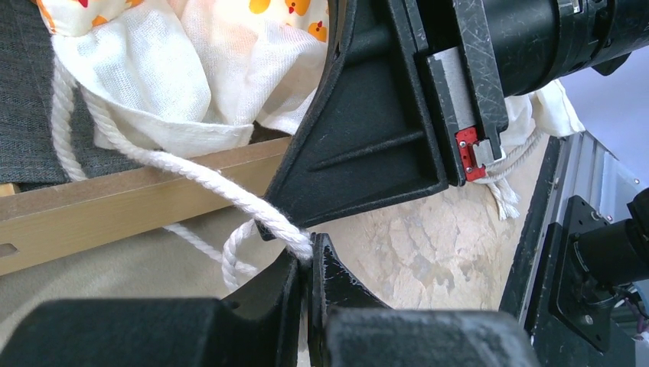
Q1. From the viewpoint of this shot, is point 285,211 under 20 cm away? Return a boolean.
A1. True

Q2. Check whether point 597,245 lies at a greater depth than point 246,244. Return a boolean.
A2. True

Q3. Who's closer to the camera, point 574,247 or point 571,196?
A3. Point 574,247

Q4. Please tell me the depth of point 394,234 as seen from the camera. No need to be exact.
A4. 30 cm

Q5. If I'm looking through this camera, how far away is point 312,266? No need to be exact.
A5. 11 cm

Q6. Checking: how far is point 285,211 from point 312,266? No need to be exact.
A6. 4 cm

Q7. how far between point 246,244 and point 394,234
No need to be exact.
A7. 13 cm

